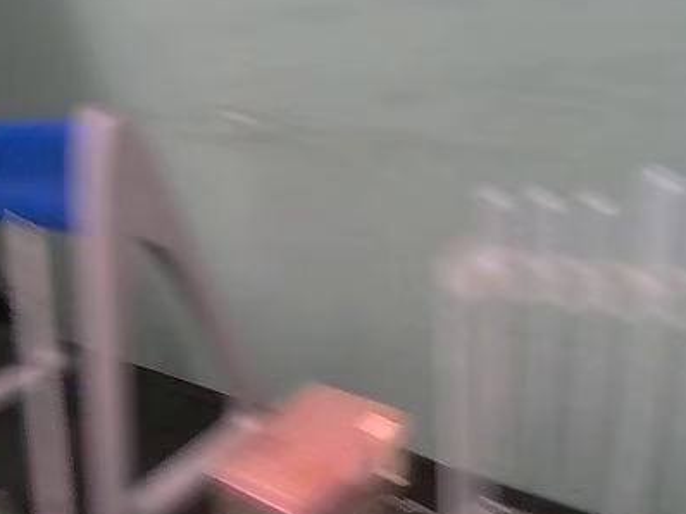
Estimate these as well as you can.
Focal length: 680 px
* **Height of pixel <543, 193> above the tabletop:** 5 in.
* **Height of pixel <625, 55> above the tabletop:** 10 in.
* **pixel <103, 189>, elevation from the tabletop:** 9 in.
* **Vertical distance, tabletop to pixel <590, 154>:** 7 in.
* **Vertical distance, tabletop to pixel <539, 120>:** 8 in.
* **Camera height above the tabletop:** 12 in.
